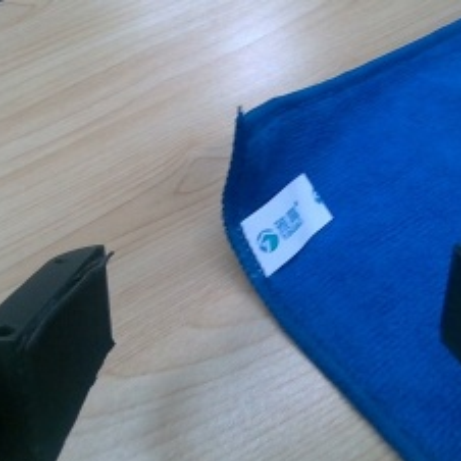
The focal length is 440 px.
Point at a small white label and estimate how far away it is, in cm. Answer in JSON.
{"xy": [280, 227], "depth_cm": 15.4}
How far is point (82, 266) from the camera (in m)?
0.088
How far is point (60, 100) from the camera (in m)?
0.211
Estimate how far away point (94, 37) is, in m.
0.236
